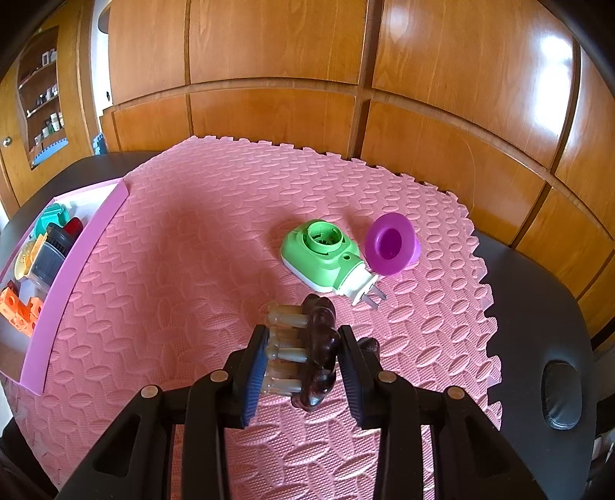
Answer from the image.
1. Hey, which is nearer the camera, the surface at (x=214, y=288) or the surface at (x=359, y=180)? Reply in plain English.
Closer: the surface at (x=214, y=288)
2. What's the distance from my viewpoint to the surface at (x=480, y=379)? Reply in plain English.
It's 0.143 meters away.
3. Distance of the surface at (x=267, y=335) from the lens? Reply in plain English.
That's 0.108 meters.
4. Please report the distance between the lens and the surface at (x=120, y=398). Reply in plain English.
I'd estimate 0.112 meters.
5. Depth to the surface at (x=458, y=177), please. Reply in plain English.
0.334 meters, roughly.
6. Tell me the distance from the camera to the surface at (x=274, y=389). Reply in plain English.
I'd say 0.105 meters.
